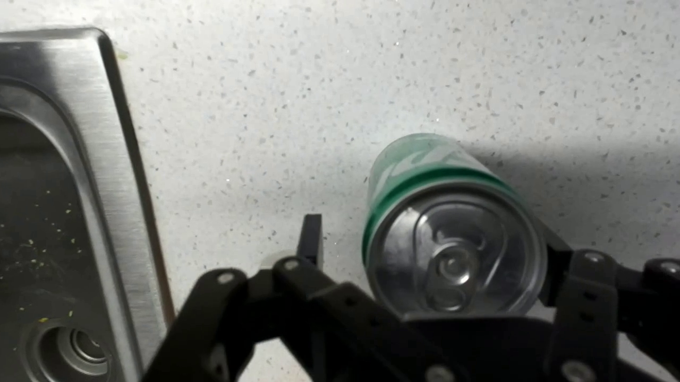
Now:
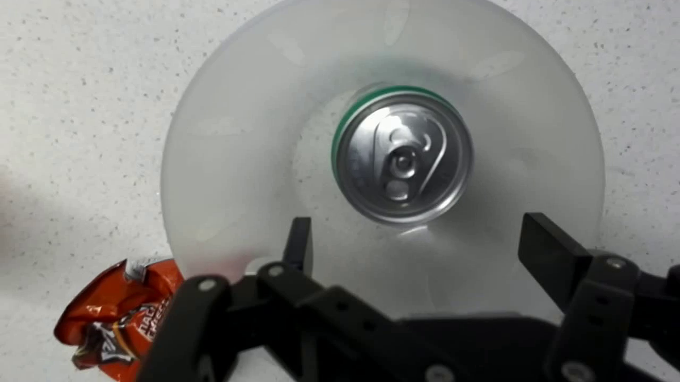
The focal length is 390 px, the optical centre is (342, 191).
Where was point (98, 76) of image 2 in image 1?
hidden
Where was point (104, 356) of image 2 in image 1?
out of view
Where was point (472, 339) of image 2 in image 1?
on the gripper
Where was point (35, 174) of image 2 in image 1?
out of view
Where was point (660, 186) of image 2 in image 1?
out of view
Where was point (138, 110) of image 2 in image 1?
hidden
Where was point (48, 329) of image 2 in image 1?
out of view
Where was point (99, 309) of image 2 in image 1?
out of view
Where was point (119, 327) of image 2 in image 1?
out of view
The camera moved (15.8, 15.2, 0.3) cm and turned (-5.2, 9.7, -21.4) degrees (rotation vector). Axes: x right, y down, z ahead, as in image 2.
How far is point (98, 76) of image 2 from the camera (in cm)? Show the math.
In image 1: hidden, so can't triangulate
Estimated depth: about 25.4 cm
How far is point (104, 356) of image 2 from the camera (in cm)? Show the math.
In image 1: out of view, so can't triangulate
Estimated depth: about 25.2 cm
